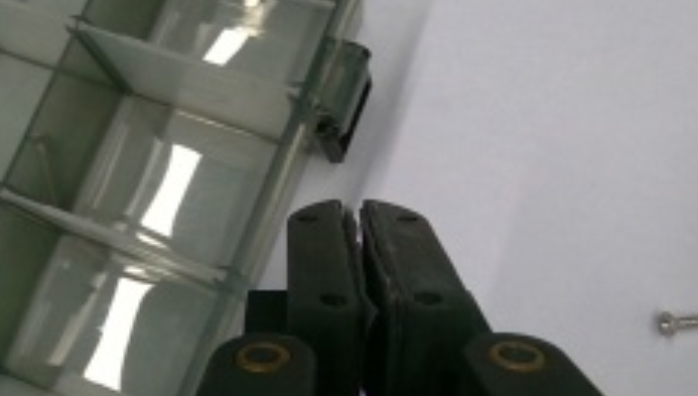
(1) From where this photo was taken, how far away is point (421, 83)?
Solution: approx. 20.6 cm
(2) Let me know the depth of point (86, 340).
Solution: approx. 18.7 cm
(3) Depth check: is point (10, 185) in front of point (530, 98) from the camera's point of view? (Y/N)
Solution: Y
